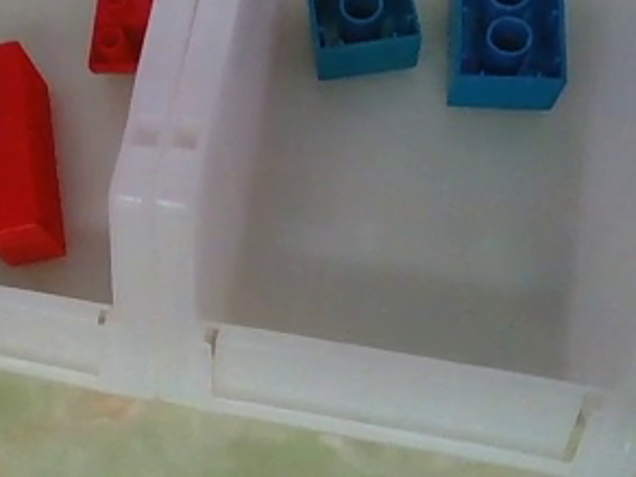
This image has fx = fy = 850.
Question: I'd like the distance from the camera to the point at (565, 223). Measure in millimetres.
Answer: Approx. 267 millimetres

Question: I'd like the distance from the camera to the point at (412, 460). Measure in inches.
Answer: Approx. 9.8 inches

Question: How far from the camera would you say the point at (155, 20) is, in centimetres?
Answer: Approx. 20.6 centimetres

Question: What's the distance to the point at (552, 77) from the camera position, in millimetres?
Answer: Approx. 258 millimetres

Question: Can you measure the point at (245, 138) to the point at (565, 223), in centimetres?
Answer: Approx. 10.1 centimetres

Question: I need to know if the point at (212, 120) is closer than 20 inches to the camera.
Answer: Yes

